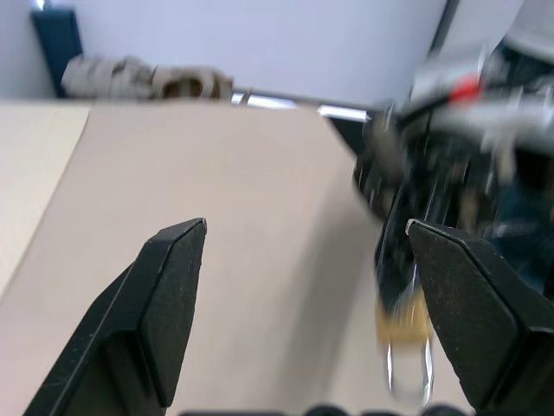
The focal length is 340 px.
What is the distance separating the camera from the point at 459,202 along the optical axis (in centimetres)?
15.7

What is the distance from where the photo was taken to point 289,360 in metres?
0.236

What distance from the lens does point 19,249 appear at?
0.287 metres

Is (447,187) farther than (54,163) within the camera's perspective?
No

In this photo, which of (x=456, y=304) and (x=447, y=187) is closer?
(x=456, y=304)

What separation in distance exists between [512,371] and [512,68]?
15.9cm

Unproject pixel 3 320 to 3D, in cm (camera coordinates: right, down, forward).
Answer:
(-19.4, 7.9, 23.9)

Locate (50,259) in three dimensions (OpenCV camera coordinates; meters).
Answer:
(-0.190, 0.043, 0.283)

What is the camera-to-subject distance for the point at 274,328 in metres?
0.254

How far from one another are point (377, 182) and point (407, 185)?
2.3cm

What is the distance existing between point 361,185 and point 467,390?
13.5 cm

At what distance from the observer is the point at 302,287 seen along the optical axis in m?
0.287

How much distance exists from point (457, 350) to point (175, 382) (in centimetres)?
6.4

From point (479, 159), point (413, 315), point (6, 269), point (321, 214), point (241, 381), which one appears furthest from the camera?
point (321, 214)

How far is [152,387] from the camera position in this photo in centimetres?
6.7

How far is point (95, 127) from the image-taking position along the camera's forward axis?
458 millimetres

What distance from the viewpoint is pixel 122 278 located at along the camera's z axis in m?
0.068

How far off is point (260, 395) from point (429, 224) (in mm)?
174

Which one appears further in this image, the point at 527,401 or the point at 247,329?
the point at 247,329

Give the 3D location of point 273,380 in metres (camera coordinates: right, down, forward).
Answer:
(-0.003, 0.114, 0.224)

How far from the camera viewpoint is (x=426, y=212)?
0.491ft

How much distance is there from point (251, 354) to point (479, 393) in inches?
7.39

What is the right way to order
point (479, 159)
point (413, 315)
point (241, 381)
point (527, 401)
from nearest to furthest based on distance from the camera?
point (527, 401) → point (413, 315) → point (479, 159) → point (241, 381)
